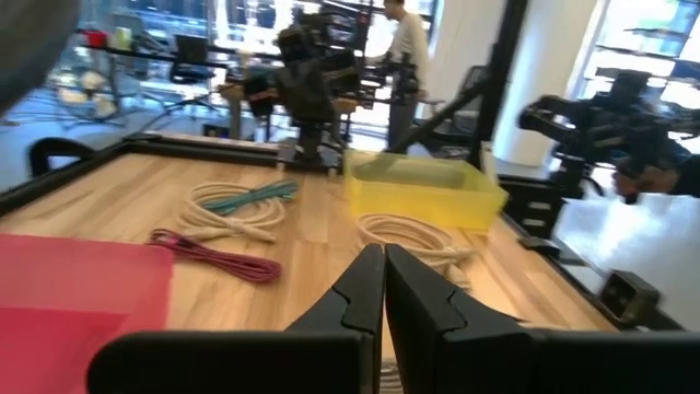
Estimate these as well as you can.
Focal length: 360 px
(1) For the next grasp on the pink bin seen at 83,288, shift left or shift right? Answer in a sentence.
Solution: In the photo, the pink bin seen at 83,288 is found to the left of the gripper.
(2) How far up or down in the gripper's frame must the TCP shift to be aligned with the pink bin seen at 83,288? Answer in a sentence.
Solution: In the gripper frame, the vertical correction needed to align with the pink bin seen at 83,288 is 4.8 in down.
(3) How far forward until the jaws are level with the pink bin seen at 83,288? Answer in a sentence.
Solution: The pink bin seen at 83,288 lies ahead of the gripper tips, along the gripper axis, by 6.5 in.
